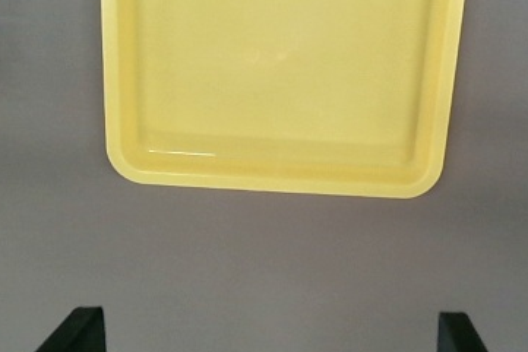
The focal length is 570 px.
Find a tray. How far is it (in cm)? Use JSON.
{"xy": [280, 47], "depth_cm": 55.8}
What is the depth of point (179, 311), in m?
0.635
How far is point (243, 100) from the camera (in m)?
0.572
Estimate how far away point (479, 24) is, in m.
0.552
